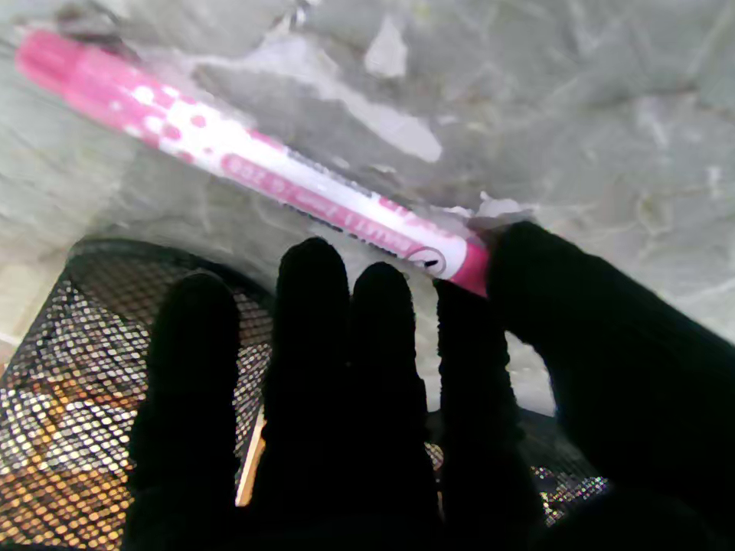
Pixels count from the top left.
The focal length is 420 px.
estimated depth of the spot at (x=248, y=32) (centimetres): 6.9
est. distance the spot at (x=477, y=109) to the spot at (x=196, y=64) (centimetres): 5.1
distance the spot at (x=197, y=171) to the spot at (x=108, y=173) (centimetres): 2.5
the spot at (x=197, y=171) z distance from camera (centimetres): 10.1
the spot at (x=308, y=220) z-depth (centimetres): 11.0
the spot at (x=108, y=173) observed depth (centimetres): 10.8
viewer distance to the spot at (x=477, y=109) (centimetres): 7.4
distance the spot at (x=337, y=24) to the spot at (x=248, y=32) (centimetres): 1.5
